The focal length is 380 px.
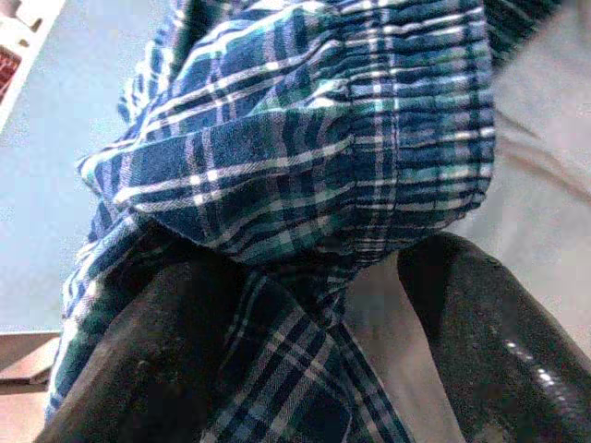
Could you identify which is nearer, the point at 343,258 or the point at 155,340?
the point at 155,340

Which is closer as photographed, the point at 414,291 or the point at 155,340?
the point at 155,340

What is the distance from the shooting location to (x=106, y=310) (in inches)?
2.98

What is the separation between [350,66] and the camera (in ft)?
0.242

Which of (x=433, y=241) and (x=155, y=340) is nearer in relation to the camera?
(x=155, y=340)

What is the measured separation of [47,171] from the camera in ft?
1.075

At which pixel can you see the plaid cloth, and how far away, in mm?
[314,176], 73 mm

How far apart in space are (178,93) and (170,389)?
5.7 cm

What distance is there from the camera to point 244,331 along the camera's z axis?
0.296 ft

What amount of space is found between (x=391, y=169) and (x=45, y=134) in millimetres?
348

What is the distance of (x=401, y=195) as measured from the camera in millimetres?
77

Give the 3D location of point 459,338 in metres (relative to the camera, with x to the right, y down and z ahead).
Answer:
(0.030, 0.022, 0.070)

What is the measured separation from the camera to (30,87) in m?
0.310

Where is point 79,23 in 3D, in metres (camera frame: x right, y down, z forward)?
(-0.192, -0.175, 0.330)

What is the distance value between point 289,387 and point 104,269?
48 mm

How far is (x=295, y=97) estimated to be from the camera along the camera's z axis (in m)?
0.073

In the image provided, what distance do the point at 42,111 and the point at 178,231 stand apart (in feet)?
1.081

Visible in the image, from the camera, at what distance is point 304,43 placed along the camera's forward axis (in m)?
0.074
